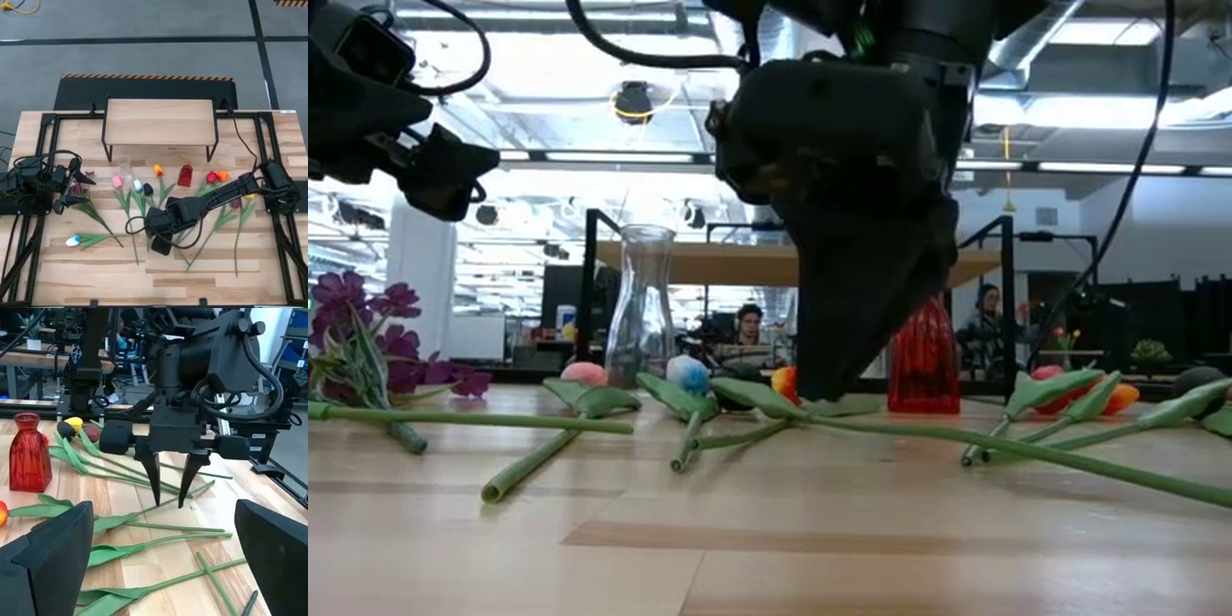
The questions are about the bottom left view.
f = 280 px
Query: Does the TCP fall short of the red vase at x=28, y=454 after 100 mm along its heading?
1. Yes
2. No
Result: 1
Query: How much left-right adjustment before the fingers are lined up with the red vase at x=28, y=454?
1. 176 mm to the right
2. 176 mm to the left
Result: 2
